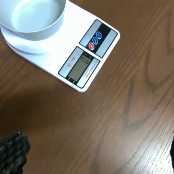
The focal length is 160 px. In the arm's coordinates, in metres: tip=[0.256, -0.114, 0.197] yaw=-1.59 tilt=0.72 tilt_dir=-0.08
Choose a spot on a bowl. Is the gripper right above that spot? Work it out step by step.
Bowl: at (28, 18)
Spot straight below the gripper: (94, 133)
Error right in the image ≈ -0.129 m
Error up in the image ≈ 0.208 m
Image right, in the arm's axes = (cos(yaw), sin(yaw)) = (cos(-1.59), sin(-1.59)) = (-0.019, -1.000)
Image up, in the arm's axes = (-sin(yaw), cos(yaw)) = (1.000, -0.019)
Move = error right · image right + error up · image up = -0.129 · (-0.019, -1.000) + 0.208 · (1.000, -0.019) = (0.210, 0.125) m
Goal = tip + move = (0.256, -0.114) + (0.210, 0.125) = (0.466, 0.011) m
Distance to move = √(0.210² + 0.125²) = 0.244 m
Lined up (within 0.02 m)? 0.244 ≥ 0.02, so no
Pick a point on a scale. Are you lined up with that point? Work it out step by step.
Scale: at (83, 57)
Spot straight below the gripper: (94, 133)
Error right in the image ≈ -0.026 m
Error up in the image ≈ 0.143 m
Image right, in the arm's axes = (cos(yaw), sin(yaw)) = (cos(-1.59), sin(-1.59)) = (-0.019, -1.000)
Image up, in the arm's axes = (-sin(yaw), cos(yaw)) = (1.000, -0.019)
Move = error right · image right + error up · image up = -0.026 · (-0.019, -1.000) + 0.143 · (1.000, -0.019) = (0.143, 0.023) m
Goal = tip + move = (0.256, -0.114) + (0.143, 0.023) = (0.399, -0.091) m
Distance to move = √(0.143² + 0.023²) = 0.145 m
Lined up (within 0.02 m)? 0.145 ≥ 0.02, so no
